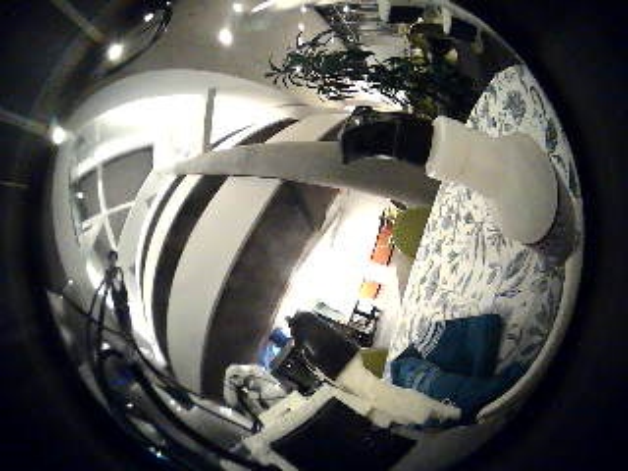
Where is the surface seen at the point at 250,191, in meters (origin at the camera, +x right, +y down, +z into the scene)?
(-0.970, -0.647, 2.219)

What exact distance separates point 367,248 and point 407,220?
449.2 centimetres

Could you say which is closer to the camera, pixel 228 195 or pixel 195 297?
pixel 195 297

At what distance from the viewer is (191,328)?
1595mm

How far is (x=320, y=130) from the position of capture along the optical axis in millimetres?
2823

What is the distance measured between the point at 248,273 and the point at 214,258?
543 millimetres

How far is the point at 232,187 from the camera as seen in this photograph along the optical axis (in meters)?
2.386

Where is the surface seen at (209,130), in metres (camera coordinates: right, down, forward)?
(-2.570, -2.552, 2.789)

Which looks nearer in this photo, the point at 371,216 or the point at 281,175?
the point at 281,175

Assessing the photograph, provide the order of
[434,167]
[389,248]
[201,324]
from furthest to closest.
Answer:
[389,248], [201,324], [434,167]

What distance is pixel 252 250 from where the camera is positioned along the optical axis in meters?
2.032

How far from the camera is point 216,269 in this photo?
1.829m

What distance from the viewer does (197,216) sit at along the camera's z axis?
10.354 feet

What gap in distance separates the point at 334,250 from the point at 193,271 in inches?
181.82

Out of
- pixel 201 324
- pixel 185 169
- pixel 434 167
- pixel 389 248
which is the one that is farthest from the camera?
pixel 389 248

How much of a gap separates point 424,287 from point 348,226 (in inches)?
218.56

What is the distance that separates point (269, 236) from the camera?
2.263 m

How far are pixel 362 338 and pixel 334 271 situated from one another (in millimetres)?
2502

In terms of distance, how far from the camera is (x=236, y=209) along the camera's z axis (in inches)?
84.49

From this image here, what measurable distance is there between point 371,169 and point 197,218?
3916 millimetres

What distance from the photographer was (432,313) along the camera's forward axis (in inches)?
11.94

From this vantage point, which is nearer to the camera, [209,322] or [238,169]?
[209,322]

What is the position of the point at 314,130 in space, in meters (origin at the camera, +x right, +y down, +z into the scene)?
(0.073, -2.227, 2.880)
